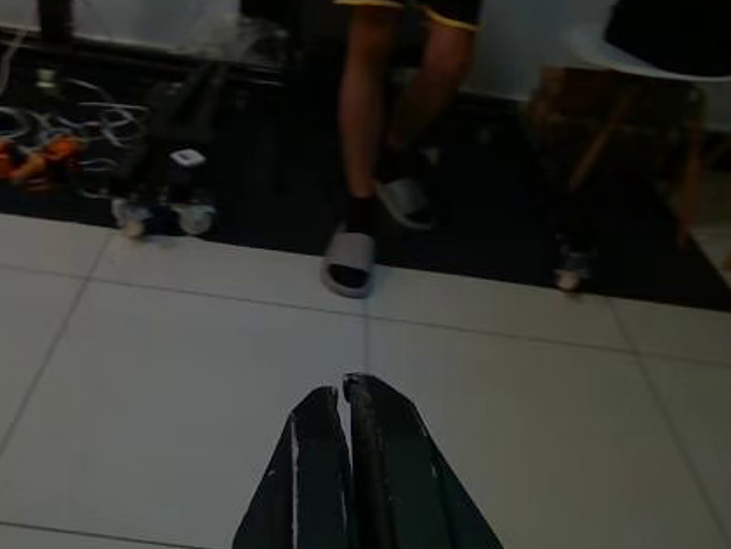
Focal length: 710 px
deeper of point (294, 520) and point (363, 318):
Point (363, 318)
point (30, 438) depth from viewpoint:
991 mm
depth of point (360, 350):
1282 mm
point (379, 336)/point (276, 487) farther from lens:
Point (379, 336)
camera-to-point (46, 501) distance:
919 mm
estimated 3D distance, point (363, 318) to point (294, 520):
1287 mm
